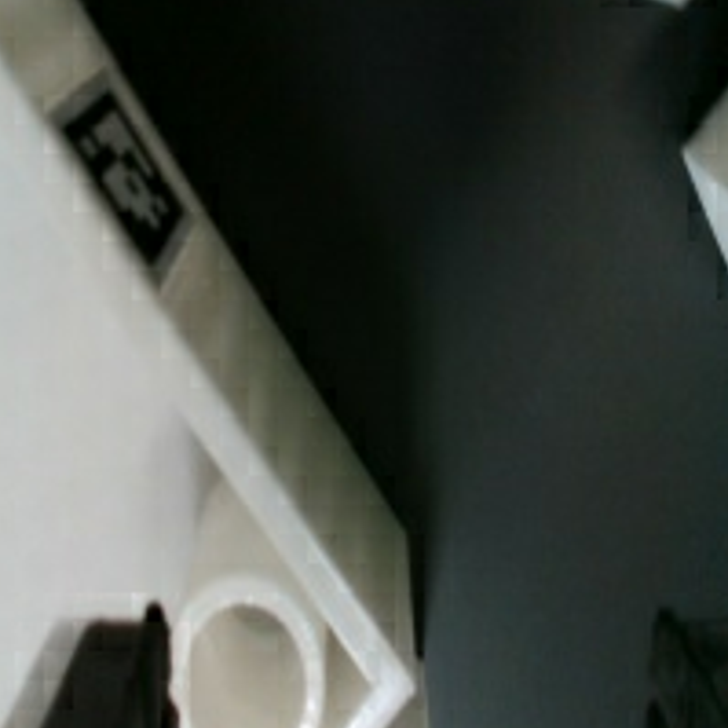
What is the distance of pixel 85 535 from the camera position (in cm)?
14.5

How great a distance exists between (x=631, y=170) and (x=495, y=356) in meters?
0.037

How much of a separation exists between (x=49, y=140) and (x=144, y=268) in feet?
0.059

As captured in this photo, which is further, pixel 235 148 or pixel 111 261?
pixel 235 148

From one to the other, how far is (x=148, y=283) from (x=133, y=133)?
0.078 ft

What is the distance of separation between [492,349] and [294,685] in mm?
63

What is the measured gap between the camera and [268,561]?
0.391ft

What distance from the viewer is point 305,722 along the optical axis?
0.410 feet

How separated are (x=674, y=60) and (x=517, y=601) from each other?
83 millimetres

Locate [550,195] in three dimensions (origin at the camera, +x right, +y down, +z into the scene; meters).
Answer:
(0.042, -0.021, 0.128)

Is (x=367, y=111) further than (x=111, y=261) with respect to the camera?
Yes

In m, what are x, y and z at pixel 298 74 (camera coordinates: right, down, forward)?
(-0.014, -0.034, 0.121)

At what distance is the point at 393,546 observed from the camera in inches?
5.55

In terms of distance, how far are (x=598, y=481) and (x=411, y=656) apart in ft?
0.186

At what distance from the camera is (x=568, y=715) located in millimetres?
165

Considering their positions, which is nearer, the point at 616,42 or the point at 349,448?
the point at 616,42

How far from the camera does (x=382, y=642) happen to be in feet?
0.394

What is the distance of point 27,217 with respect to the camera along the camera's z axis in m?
0.126

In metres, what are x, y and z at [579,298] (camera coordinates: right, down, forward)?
(0.050, -0.009, 0.134)

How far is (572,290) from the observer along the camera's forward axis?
0.134 meters

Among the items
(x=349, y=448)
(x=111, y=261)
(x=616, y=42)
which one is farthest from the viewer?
(x=349, y=448)

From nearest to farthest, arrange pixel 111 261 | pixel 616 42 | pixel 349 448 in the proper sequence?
pixel 111 261 < pixel 616 42 < pixel 349 448

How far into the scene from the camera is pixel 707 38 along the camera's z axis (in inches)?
4.75
